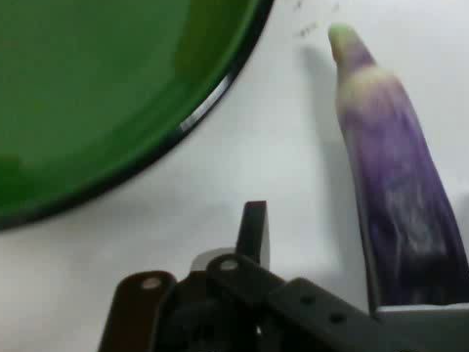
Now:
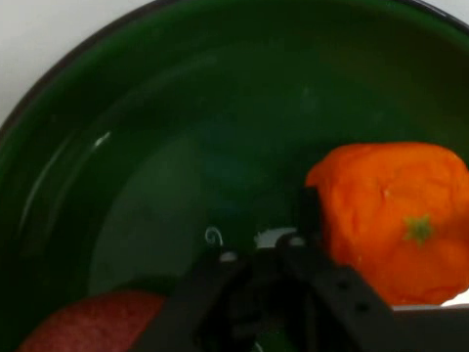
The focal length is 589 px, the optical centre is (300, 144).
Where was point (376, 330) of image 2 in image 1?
on the gripper
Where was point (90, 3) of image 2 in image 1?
out of view
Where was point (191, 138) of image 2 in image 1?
out of view
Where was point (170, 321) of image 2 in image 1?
on the gripper
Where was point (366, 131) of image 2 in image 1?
out of view
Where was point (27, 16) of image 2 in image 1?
out of view
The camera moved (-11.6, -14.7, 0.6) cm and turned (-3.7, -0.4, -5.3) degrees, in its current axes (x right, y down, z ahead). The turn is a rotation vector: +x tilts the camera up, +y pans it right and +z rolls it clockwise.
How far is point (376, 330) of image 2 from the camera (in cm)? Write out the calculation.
In image 1: it moves with the camera, so can't triangulate
Depth by eye ≈ 10.2 cm
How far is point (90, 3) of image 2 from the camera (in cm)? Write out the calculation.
In image 1: out of view, so can't triangulate
Depth by eye ≈ 20.4 cm
